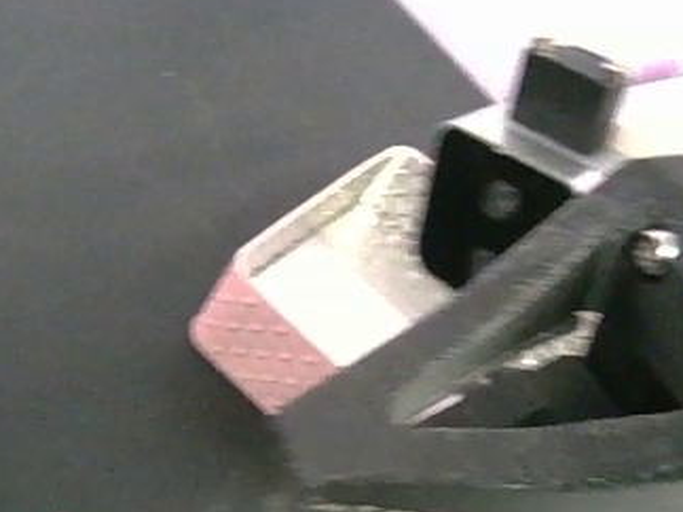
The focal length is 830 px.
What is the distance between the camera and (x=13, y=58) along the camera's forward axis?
1.418ft

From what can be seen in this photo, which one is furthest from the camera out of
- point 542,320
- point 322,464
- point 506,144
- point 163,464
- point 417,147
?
point 417,147

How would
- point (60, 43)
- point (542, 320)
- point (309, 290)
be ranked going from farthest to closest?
point (60, 43)
point (309, 290)
point (542, 320)

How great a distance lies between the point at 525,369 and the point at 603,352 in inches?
0.57

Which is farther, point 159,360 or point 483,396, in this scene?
point 159,360

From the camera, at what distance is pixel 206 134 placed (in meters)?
0.471

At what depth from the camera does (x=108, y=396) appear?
32.4 centimetres

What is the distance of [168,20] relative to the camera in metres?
0.529

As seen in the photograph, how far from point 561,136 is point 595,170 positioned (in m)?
0.011

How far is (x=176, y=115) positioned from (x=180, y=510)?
0.791 ft

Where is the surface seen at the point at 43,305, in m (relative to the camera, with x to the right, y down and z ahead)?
(-0.124, 0.020, 0.337)

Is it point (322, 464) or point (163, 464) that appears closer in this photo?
point (322, 464)

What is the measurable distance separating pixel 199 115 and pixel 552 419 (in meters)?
0.366

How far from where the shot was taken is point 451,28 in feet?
2.473

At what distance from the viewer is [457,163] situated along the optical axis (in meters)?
0.195

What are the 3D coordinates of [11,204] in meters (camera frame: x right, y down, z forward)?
(-0.147, -0.023, 0.365)

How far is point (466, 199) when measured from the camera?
0.646 ft

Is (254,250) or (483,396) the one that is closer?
(483,396)

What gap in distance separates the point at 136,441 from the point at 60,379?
39 millimetres

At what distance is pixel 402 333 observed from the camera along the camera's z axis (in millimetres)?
121

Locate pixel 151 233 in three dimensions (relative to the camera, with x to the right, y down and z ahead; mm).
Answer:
(-92, -10, 398)

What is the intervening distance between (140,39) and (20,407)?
0.272 meters

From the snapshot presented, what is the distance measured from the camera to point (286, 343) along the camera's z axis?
1.109 feet
